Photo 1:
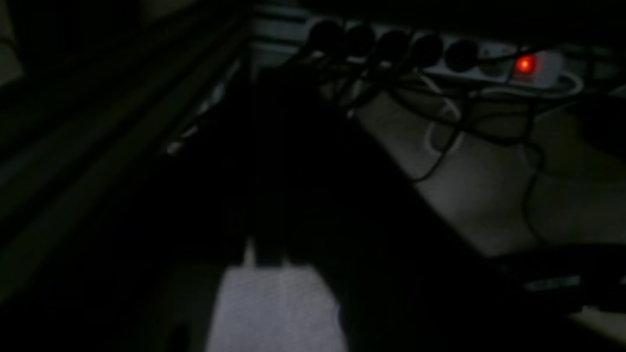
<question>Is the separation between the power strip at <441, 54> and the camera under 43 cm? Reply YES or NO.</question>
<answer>YES.</answer>
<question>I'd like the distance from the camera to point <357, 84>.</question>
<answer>32.6 cm.</answer>
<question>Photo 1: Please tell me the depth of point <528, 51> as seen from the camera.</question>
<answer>31.6 cm.</answer>
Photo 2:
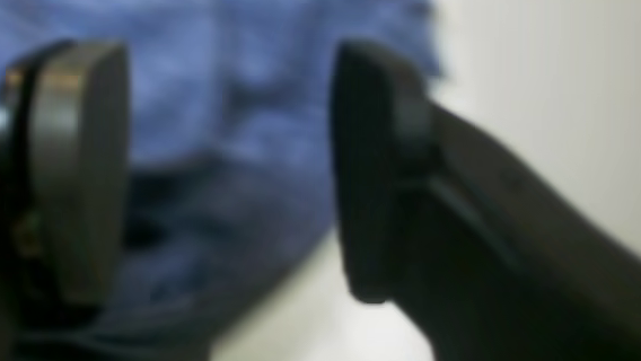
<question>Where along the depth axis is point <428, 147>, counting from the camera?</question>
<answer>8.3 cm.</answer>
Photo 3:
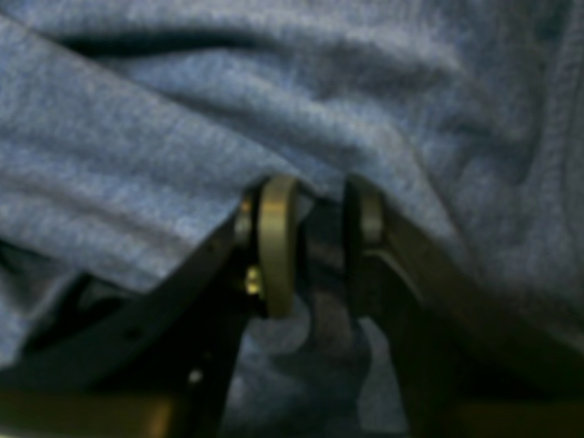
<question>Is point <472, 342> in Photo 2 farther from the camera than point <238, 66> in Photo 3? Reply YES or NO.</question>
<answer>NO.</answer>
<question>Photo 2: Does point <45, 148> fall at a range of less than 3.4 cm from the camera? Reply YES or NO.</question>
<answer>NO.</answer>
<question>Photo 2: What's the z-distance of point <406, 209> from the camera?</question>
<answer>8.6 cm.</answer>
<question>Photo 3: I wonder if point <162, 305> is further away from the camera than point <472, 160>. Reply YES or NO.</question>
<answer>NO.</answer>
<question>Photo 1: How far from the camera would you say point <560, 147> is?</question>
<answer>34.8 cm.</answer>
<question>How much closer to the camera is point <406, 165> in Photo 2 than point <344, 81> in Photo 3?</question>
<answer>2.7 cm.</answer>
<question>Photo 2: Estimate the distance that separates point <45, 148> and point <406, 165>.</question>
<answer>4.7 cm.</answer>
